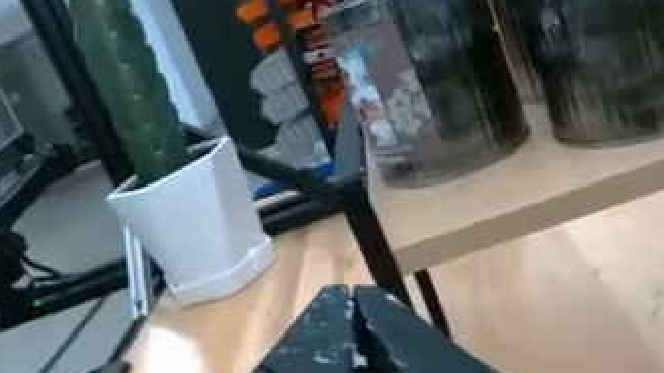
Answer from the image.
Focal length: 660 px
**Does the white pot measure wider than 20 centimetres across? (yes/no)**
no

**Report the depth value at the white pot. (Unit: centimetres) Roughly is fine.**
66 centimetres

